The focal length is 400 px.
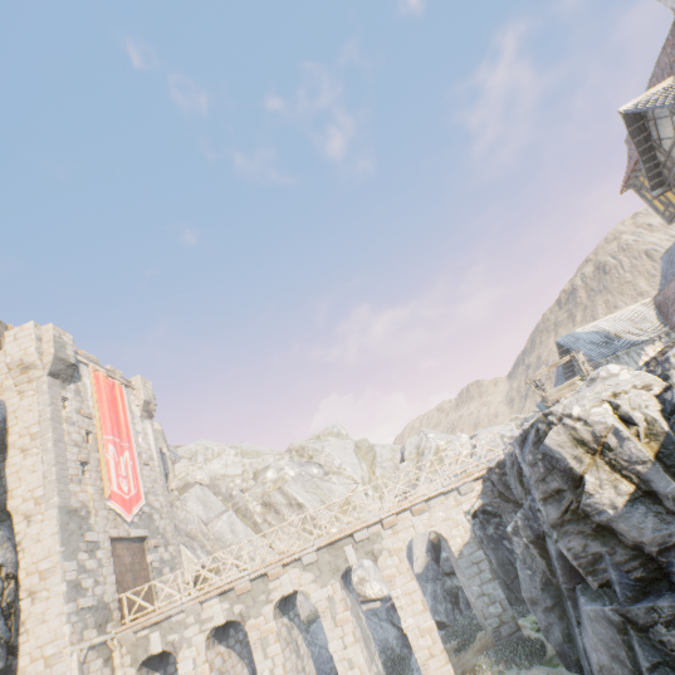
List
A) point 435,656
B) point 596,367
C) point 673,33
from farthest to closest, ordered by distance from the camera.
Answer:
point 596,367, point 673,33, point 435,656

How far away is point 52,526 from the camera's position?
16.5m

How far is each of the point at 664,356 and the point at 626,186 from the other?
55.0 feet

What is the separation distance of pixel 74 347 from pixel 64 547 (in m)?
10.4

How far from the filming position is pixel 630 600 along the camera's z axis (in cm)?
852

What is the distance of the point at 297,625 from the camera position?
1818cm

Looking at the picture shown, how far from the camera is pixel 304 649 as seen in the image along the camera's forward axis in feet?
58.3

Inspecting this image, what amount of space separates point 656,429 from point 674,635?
416 centimetres

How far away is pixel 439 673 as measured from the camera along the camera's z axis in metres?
14.2

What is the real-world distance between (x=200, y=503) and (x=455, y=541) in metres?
21.1

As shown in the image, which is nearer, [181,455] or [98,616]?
[98,616]

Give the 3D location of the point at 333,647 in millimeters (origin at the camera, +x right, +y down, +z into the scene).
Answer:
(-124, 12244, 15051)

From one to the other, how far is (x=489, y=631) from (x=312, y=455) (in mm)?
27017

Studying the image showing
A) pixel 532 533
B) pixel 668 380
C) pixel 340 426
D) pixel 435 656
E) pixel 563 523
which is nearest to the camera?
pixel 668 380

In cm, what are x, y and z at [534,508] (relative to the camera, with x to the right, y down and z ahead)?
(619, 538, 1203)

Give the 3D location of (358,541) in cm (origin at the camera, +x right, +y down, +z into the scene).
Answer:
(95, 877, 1666)

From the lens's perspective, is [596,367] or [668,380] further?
[596,367]

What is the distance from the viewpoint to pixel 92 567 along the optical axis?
17078 millimetres

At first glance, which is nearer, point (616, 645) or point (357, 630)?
point (616, 645)

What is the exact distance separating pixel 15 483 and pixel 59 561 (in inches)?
168

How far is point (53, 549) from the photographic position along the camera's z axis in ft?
52.7

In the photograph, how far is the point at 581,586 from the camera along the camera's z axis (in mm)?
10267

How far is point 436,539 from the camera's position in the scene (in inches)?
1083
